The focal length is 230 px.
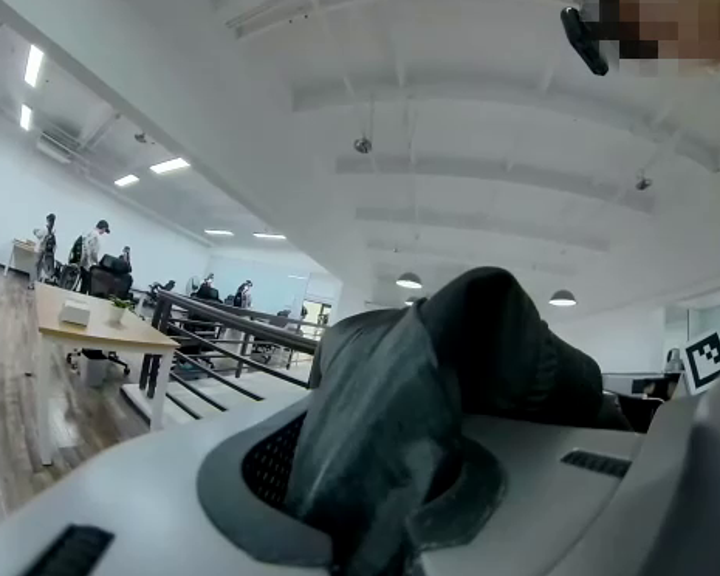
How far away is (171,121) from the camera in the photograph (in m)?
1.217

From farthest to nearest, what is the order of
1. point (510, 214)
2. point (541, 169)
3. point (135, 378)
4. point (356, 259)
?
point (356, 259) > point (510, 214) > point (541, 169) > point (135, 378)

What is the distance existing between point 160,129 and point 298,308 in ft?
14.759

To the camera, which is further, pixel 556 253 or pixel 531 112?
pixel 556 253

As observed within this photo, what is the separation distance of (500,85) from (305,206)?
293.6 centimetres

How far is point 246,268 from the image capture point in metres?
5.277

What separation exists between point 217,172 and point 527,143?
3.583 meters

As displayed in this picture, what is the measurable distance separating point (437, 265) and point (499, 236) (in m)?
2.099

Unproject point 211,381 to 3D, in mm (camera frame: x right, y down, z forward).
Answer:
(-1664, 1089, 2264)

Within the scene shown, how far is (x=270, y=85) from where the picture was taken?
192.9cm

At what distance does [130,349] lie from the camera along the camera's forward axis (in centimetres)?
86.8

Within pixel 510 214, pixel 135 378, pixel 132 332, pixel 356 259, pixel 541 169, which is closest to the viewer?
pixel 132 332

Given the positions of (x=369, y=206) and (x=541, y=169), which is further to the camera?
(x=369, y=206)

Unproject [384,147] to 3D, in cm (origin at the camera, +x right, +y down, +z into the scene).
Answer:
(38.9, -204.3, 309.4)

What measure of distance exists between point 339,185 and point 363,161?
32.05 inches

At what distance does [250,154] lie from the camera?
82.95 inches

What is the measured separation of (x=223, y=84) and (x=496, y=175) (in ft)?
11.685

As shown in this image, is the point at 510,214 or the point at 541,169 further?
the point at 510,214

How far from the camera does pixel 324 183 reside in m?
3.682

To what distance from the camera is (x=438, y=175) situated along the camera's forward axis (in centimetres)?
325.2

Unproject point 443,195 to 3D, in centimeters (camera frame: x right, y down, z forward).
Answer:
(151.4, -163.3, 391.9)

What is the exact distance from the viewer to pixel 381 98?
2.055 metres

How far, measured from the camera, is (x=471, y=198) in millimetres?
3794
